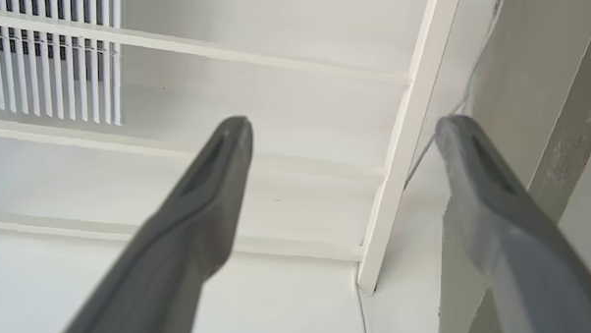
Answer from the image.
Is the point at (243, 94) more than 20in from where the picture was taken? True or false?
True
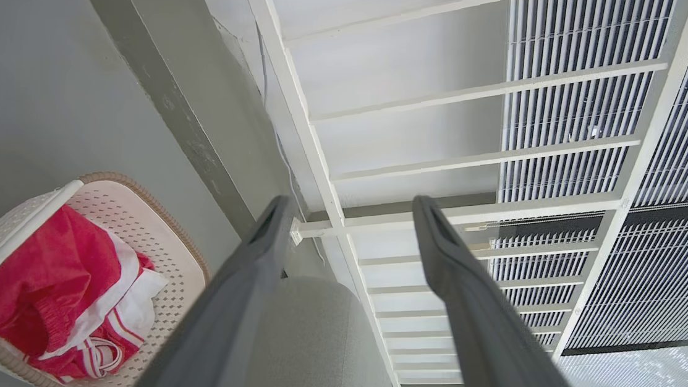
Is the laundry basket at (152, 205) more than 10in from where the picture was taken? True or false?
True
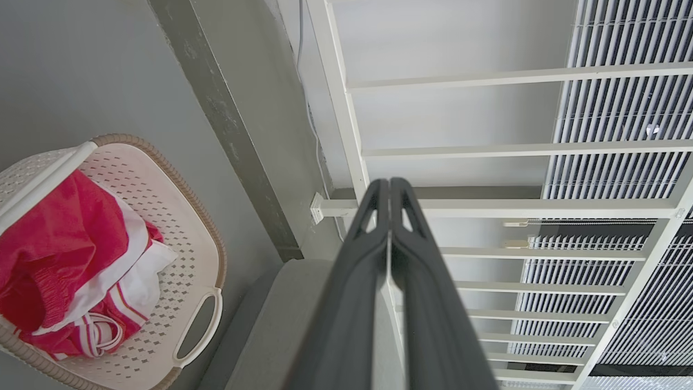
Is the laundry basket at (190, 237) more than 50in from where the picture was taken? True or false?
False
